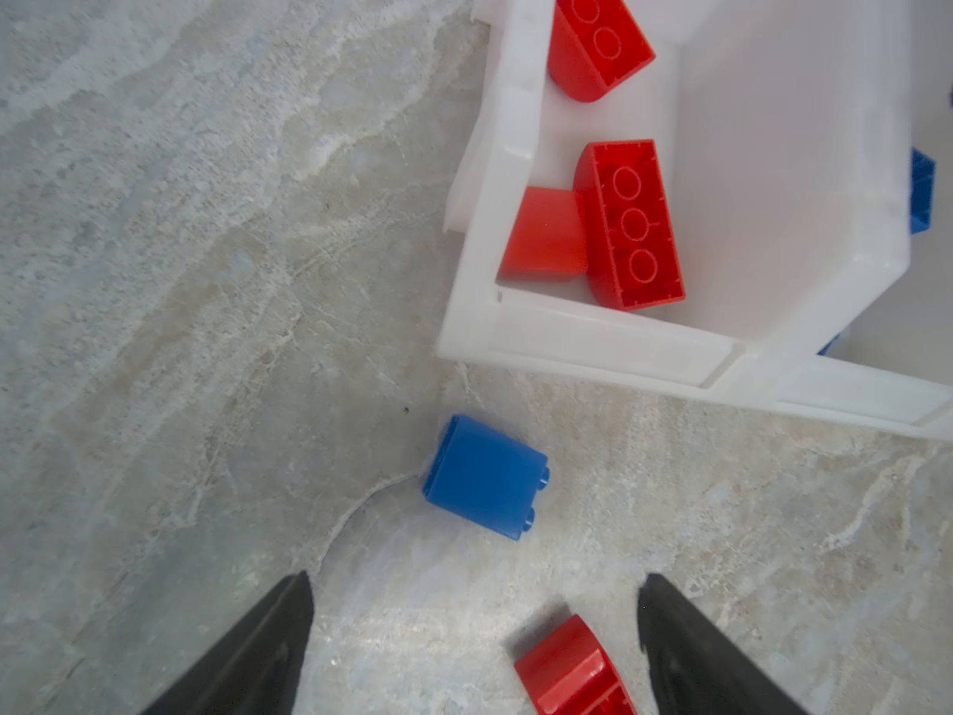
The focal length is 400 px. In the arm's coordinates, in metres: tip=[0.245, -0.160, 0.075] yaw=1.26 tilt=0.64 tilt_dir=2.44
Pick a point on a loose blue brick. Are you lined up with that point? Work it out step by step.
Loose blue brick: pixel (483, 477)
Going straight down, the gripper lands at: (432, 521)
Error right in the picture: about 0.017 m
Error up in the picture: about 0.017 m
Picture right, in the arm's axes = (cos(yaw), sin(yaw)) = (cos(1.26), sin(1.26)) = (0.306, 0.952)
Picture up, in the arm's axes = (-sin(yaw), cos(yaw)) = (-0.952, 0.306)
Move = error right * picture right + error up * picture up = 0.017 * (0.306, 0.952) + 0.017 * (-0.952, 0.306) = (-0.011, 0.021) m
Goal = tip + move = (0.245, -0.160) + (-0.011, 0.021) = (0.234, -0.139) m
Length of the move = sqrt((-0.011)^2 + 0.021^2) = 0.024 m
Lined up (within 0.02 m)? 0.024 >= 0.02, so no
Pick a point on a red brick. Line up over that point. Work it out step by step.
Red brick: pixel (571, 672)
Going straight down, the gripper lands at: (432, 521)
Error right in the picture: about 0.049 m
Error up in the picture: about -0.048 m
Picture right, in the arm's axes = (cos(yaw), sin(yaw)) = (cos(1.26), sin(1.26)) = (0.306, 0.952)
Picture up, in the arm's axes = (-sin(yaw), cos(yaw)) = (-0.952, 0.306)
Move = error right * picture right + error up * picture up = 0.049 * (0.306, 0.952) + (-0.048) * (-0.952, 0.306) = (0.061, 0.032) m
Goal = tip + move = (0.245, -0.160) + (0.061, 0.032) = (0.306, -0.128) m
Length of the move = sqrt(0.061^2 + 0.032^2) = 0.069 m
Lined up before the move (within 0.02 m)? 0.069 >= 0.02, so no
